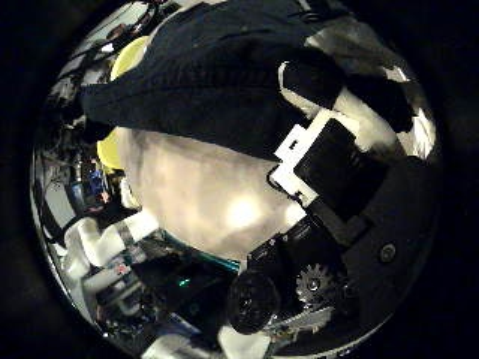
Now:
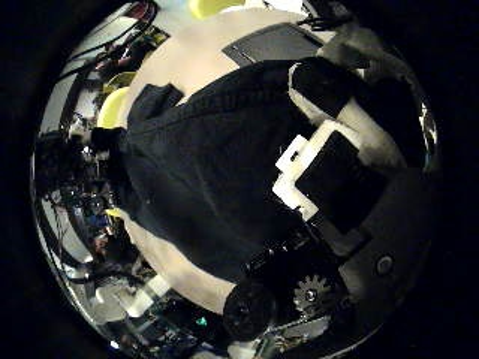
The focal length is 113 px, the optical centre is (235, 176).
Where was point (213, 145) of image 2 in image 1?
moved
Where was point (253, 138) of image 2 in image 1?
moved
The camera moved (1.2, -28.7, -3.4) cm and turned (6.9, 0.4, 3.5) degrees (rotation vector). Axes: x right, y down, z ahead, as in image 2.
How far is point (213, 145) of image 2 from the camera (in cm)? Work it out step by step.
Match in image 1: it moved, so can't triangulate
Depth by eye ≈ 8.4 cm
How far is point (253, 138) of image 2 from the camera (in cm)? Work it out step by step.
Match in image 1: it moved, so can't triangulate
Depth by eye ≈ 7.7 cm
